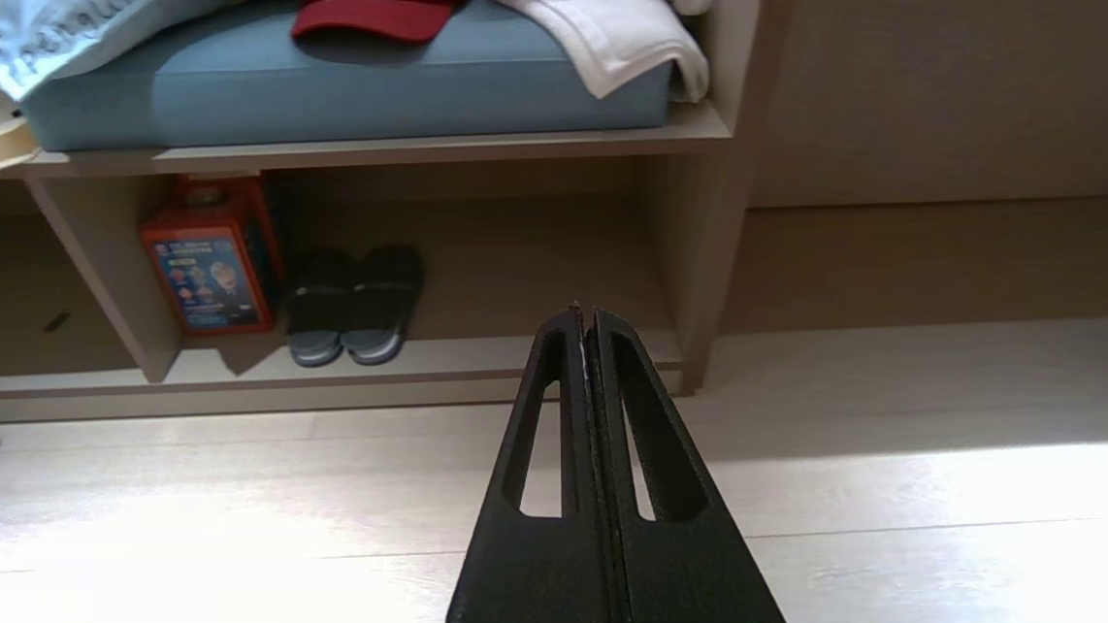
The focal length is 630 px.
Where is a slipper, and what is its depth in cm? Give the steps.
Position in the image: (392, 265)
Opposite edges: (351, 298), (413, 310)
Size in the image = √((413 − 351)² + (310 − 298)²) = 63 px
Real size ≈ 10.2 cm
Depth = focal length × real size / size in the image = 630 × 10.2 / 63 = 102.0 cm
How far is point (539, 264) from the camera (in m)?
1.123
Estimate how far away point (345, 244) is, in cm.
118.0
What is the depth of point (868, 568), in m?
0.787
